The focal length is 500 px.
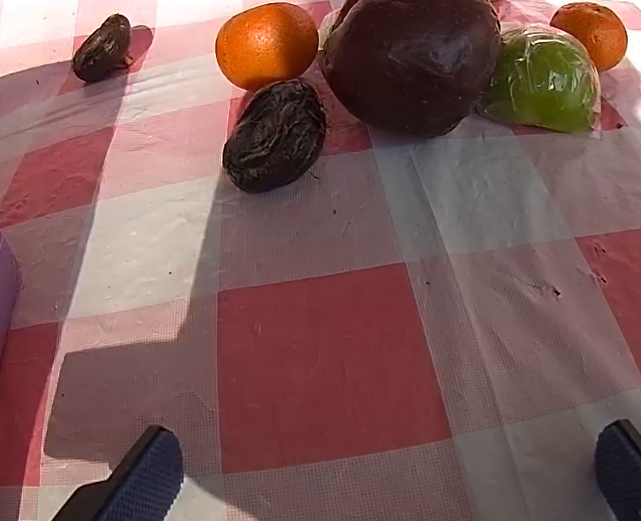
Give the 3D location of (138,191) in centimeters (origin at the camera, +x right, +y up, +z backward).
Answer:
(-7.2, 2.8, -18.7)

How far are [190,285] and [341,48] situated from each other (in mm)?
95

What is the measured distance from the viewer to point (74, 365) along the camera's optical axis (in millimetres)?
139

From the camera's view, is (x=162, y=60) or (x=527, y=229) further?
(x=162, y=60)

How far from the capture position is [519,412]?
11.3cm

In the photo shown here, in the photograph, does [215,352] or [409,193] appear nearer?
[215,352]

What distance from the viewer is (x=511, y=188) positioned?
6.46 inches

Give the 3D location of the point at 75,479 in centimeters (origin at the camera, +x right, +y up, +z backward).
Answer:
(-6.9, -5.7, -11.5)

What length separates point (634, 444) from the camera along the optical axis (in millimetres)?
83

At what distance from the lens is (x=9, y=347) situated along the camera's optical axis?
0.146 meters

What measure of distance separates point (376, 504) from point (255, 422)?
0.120 feet

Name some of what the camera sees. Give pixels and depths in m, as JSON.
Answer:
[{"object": "wrapped green fruit", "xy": [542, 82], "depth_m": 0.170}, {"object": "big dark purple round fruit", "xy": [409, 52], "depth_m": 0.153}]

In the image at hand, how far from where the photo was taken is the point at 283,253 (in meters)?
0.156

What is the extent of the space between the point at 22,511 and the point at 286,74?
0.626 feet

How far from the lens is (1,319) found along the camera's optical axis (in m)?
0.145

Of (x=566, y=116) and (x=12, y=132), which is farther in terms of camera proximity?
(x=12, y=132)

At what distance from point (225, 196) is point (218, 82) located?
3.52 inches

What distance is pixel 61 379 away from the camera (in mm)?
136
